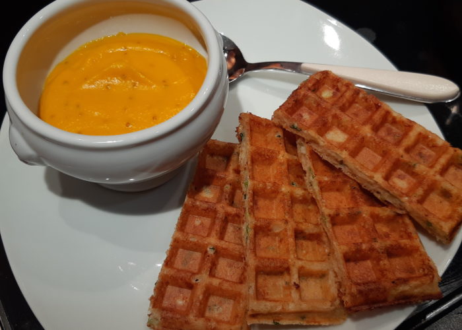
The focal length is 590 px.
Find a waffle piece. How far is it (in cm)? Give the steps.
Location: (283, 232)
Edge pixels: (257, 117), (303, 323)
Span in pixels = √((303 - 257)² + (323 - 117)²) = 211 px
Actual span ≈ 11.9 cm
Distance from the camera = focal length · actual span / span in pixels = 590 · 11.9 / 211 = 33.3 cm
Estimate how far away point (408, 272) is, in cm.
32.0
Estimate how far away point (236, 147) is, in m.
0.361
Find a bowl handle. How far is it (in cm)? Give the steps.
Location: (23, 148)
Edge pixels: (10, 122), (36, 164)
Span in pixels = √((36 - 10)² + (164 - 122)²) = 49 px
Actual span ≈ 2.5 cm
Distance from the camera = focal length · actual span / span in pixels = 590 · 2.5 / 49 = 30.1 cm
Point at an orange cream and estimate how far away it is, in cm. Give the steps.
Location: (122, 84)
Edge pixels: (40, 104), (205, 63)
Span in pixels = √((205 - 40)² + (104 - 63)²) = 170 px
Actual span ≈ 9.0 cm
Distance from the camera = focal length · actual span / span in pixels = 590 · 9.0 / 170 = 31.2 cm
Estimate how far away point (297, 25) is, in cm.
41.9
